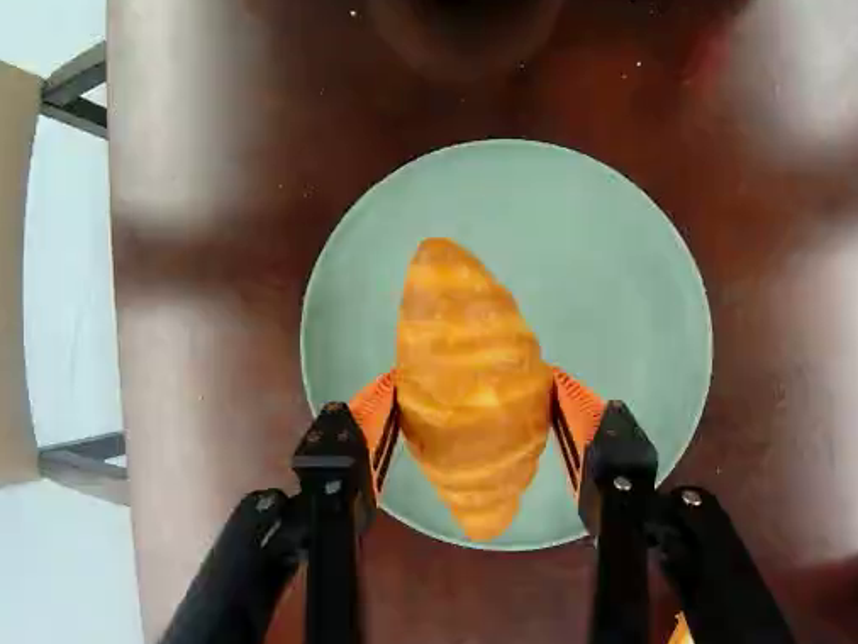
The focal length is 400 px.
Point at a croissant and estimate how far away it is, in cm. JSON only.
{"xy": [475, 380], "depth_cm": 14.6}
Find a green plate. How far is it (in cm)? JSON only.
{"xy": [602, 278], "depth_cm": 25.3}
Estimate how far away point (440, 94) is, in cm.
27.2
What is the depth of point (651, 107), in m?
0.262
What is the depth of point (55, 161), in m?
1.118
